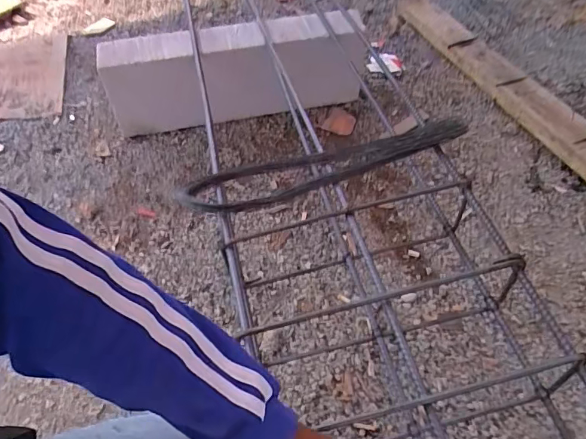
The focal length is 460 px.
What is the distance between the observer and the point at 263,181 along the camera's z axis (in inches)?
40.28

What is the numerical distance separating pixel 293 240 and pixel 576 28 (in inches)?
46.62

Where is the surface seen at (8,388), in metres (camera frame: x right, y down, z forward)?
(-0.456, 0.270, 0.731)

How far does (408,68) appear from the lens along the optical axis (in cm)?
129.7

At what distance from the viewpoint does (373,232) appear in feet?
3.073

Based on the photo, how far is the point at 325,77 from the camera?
3.970 feet

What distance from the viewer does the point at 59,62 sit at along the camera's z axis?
4.123 ft

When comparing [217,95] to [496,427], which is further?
[217,95]

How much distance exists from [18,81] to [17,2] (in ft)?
1.153

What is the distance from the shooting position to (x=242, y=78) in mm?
1058

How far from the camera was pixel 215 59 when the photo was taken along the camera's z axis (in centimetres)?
101.5

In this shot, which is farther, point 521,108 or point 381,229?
point 521,108

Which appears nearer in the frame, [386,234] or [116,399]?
[116,399]

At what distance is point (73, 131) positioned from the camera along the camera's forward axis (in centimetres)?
112.1

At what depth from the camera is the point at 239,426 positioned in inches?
13.08

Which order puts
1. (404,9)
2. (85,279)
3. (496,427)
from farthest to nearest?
(404,9)
(496,427)
(85,279)

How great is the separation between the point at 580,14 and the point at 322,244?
4.062ft

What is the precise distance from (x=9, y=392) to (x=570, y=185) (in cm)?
115.2

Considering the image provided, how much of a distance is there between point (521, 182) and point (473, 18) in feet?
2.527

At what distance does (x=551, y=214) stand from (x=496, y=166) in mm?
162

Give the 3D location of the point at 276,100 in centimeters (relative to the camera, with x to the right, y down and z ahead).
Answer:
(-3.9, -28.9, 110.6)

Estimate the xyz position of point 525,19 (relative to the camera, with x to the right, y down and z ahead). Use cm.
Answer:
(74.0, -63.7, 145.2)

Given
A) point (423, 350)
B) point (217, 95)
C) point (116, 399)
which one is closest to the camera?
point (116, 399)
